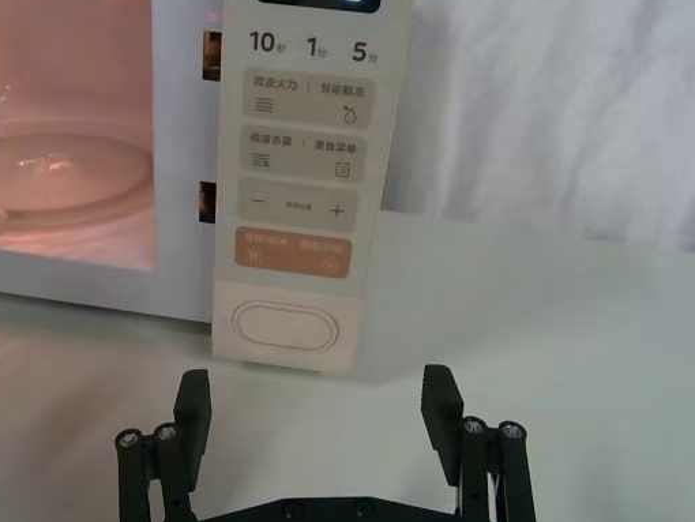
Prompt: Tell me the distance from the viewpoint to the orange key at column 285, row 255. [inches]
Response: 10.8 inches

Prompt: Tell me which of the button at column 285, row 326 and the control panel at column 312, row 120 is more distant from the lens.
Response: The button

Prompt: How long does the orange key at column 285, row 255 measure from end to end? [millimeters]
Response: 59 millimeters

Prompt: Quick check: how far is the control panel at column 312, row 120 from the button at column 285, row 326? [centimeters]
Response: 11.5 centimeters

